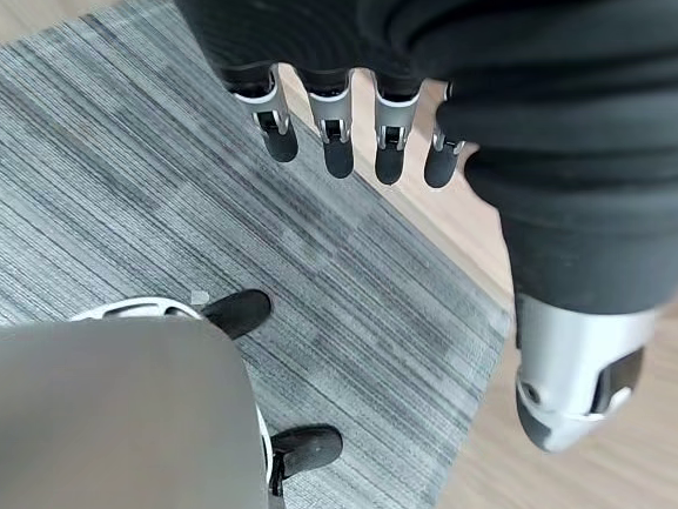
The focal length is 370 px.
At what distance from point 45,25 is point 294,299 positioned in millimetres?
531

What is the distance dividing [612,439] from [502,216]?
473mm

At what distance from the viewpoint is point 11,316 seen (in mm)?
535

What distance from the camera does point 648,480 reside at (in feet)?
1.09

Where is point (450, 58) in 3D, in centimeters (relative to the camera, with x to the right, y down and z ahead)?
(1.6, -2.8, 5.3)

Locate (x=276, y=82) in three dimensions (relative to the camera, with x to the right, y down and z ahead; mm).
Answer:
(-22, -61, 135)

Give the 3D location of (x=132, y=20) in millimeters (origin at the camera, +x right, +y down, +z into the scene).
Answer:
(-327, -371, 618)

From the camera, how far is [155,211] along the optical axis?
59.3 centimetres

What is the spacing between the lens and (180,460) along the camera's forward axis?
0.16m

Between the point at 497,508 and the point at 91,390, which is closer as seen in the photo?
the point at 91,390

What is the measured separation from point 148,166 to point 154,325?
1.532ft

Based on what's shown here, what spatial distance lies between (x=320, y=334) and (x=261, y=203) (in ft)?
0.80

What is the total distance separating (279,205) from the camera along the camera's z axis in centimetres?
63.7

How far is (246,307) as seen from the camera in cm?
58.4

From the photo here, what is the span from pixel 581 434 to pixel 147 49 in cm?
74.6

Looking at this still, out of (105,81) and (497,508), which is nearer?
(497,508)

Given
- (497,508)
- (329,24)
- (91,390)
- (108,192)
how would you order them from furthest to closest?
(108,192) > (497,508) > (91,390) > (329,24)

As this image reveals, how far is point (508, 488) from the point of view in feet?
1.55

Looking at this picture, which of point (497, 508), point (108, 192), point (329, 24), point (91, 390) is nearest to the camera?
point (329, 24)

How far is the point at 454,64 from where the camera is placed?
2.09 inches

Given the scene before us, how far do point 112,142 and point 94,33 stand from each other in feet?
0.57

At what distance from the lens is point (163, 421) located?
167 millimetres

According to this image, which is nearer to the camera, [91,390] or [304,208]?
[91,390]
